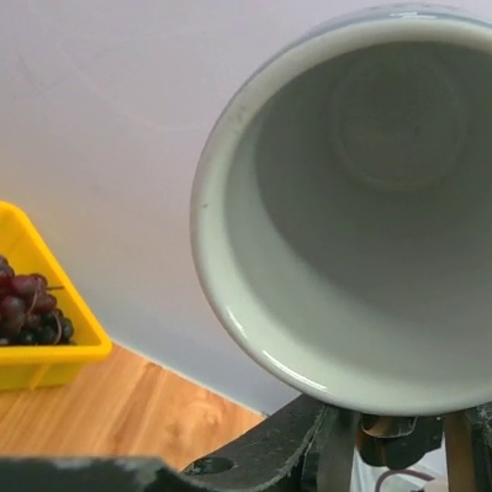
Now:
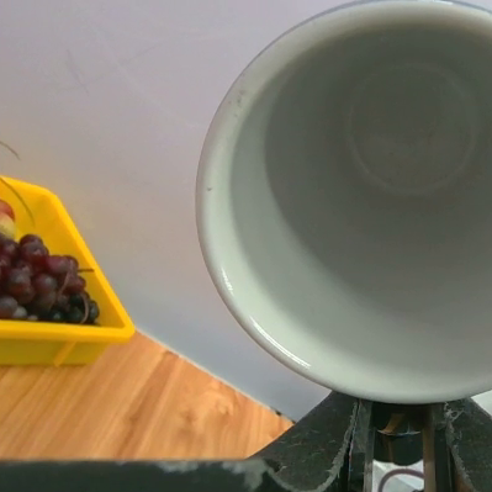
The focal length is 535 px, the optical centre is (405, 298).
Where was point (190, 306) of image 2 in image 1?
[171, 314]
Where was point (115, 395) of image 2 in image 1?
[97, 414]
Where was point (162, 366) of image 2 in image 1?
[145, 380]
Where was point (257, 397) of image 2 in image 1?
[247, 404]
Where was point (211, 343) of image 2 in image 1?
[196, 351]
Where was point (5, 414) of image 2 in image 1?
out of view
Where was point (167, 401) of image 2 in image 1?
[152, 415]
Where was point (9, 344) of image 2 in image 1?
out of view
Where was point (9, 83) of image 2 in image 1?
out of view
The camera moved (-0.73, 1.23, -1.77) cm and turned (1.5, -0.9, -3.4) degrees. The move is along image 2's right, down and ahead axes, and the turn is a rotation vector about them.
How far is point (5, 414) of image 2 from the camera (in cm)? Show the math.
Match in image 1: out of view, so can't triangulate
Estimated depth: about 45.8 cm
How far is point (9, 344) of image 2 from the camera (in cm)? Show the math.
Match in image 1: out of view, so can't triangulate
Estimated depth: about 47.0 cm
